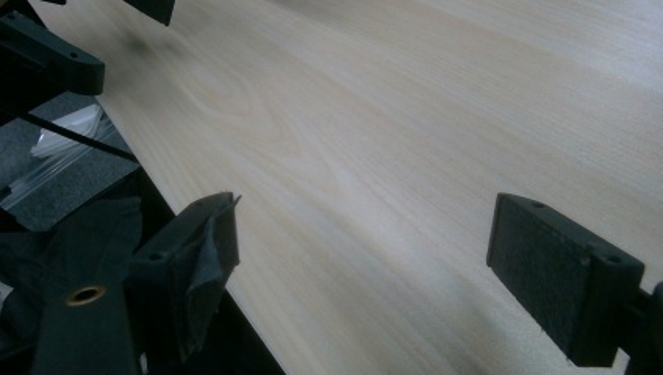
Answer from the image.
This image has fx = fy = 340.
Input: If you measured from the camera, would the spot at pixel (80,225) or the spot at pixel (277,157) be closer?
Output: The spot at pixel (277,157) is nearer the lens.
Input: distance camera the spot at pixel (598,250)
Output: The spot at pixel (598,250) sits about 64 millimeters away.
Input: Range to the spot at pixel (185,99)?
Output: 208 millimeters or so.
